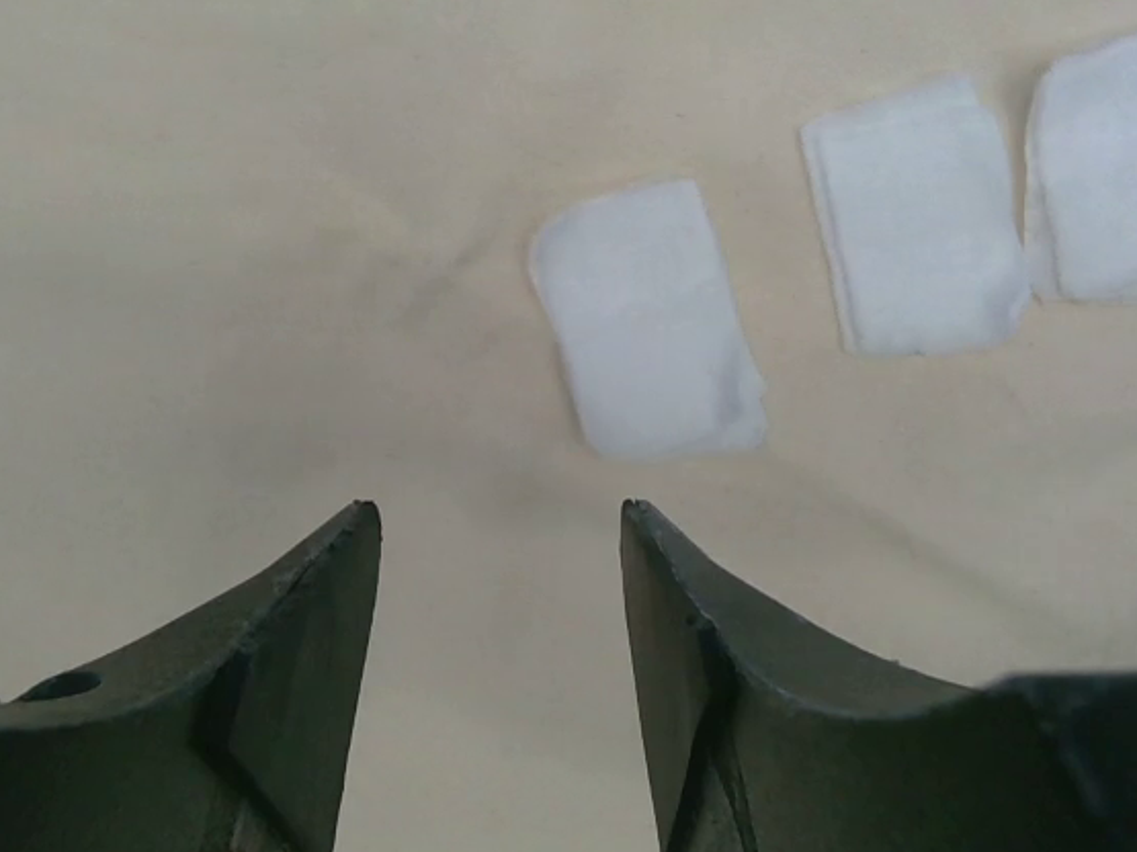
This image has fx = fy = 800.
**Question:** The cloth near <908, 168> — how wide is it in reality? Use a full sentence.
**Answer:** To grasp the cloth near <908, 168>, the gripper must open about 5.2 centimeters.

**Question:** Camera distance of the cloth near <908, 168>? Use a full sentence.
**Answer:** The distance from the camera to the cloth near <908, 168> is 21.7 centimeters.

